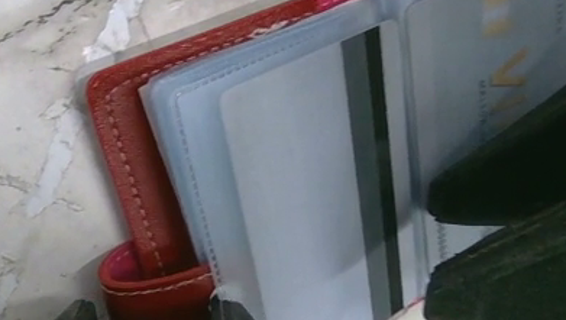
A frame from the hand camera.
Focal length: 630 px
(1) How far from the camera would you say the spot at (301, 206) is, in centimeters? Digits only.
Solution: 15.9
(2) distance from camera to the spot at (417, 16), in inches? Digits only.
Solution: 6.5
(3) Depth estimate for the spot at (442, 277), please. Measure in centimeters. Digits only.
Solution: 14.9
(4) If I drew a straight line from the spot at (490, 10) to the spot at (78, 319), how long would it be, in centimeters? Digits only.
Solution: 13.0
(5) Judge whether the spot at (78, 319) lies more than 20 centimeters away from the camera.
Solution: no
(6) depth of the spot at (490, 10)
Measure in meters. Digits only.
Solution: 0.177
